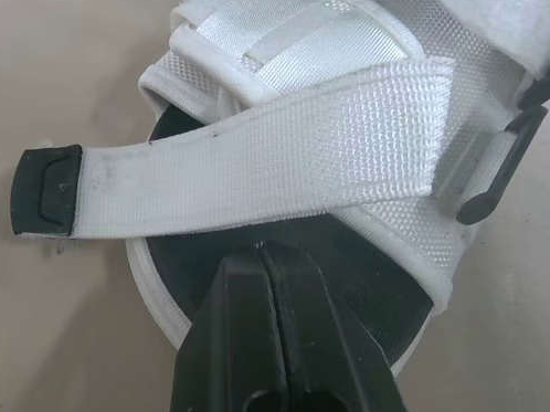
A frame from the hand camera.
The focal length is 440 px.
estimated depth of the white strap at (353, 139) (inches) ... 3.5
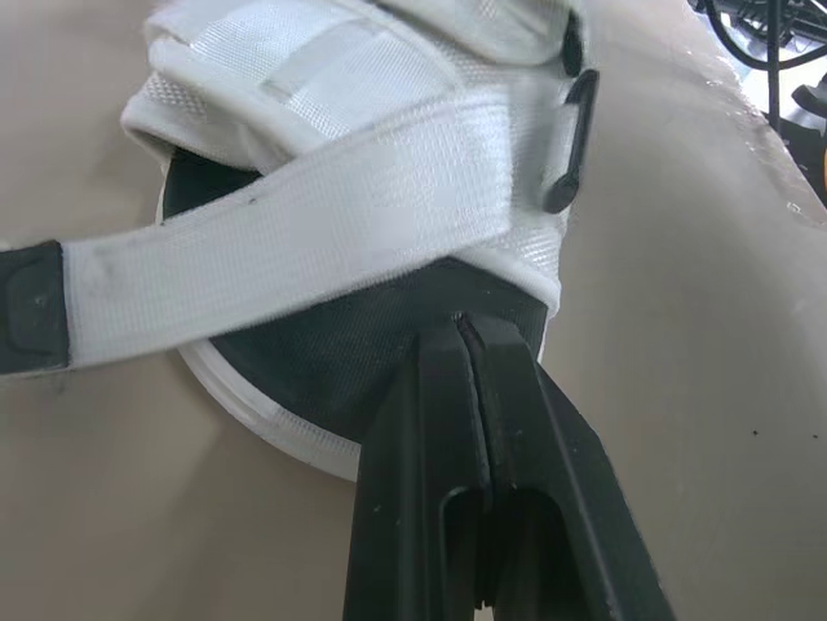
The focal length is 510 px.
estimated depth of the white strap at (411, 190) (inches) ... 3.5
